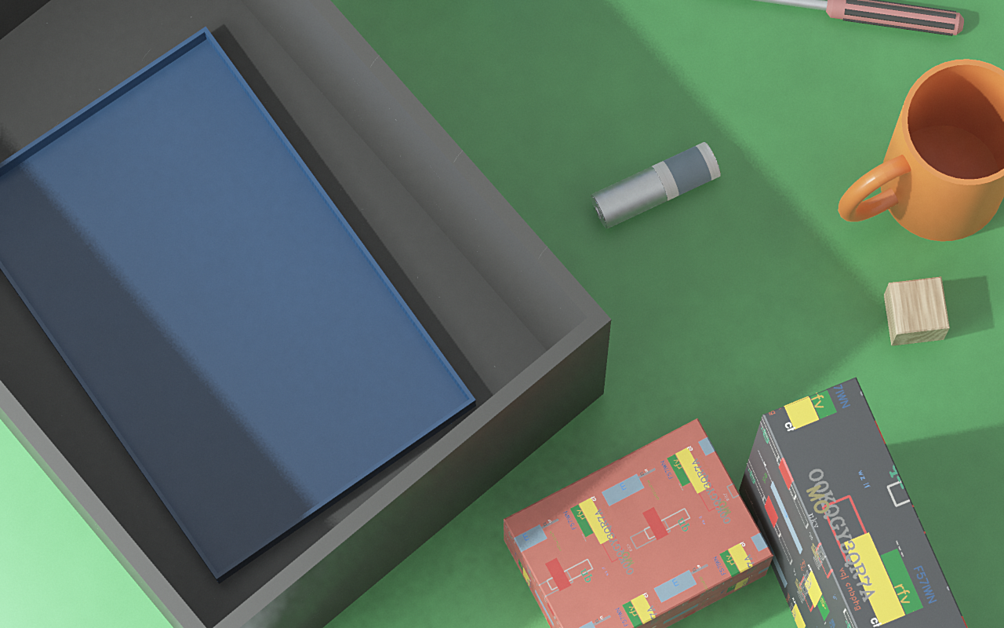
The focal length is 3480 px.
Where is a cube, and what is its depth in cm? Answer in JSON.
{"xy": [916, 311], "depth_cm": 187.9}
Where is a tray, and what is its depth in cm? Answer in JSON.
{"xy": [217, 305], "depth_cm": 190.6}
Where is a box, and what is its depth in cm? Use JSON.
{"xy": [640, 538], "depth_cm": 181.5}
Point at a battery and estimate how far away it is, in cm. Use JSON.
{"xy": [655, 185], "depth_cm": 190.6}
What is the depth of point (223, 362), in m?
1.898
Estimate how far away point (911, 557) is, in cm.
167.9
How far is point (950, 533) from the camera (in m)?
1.879
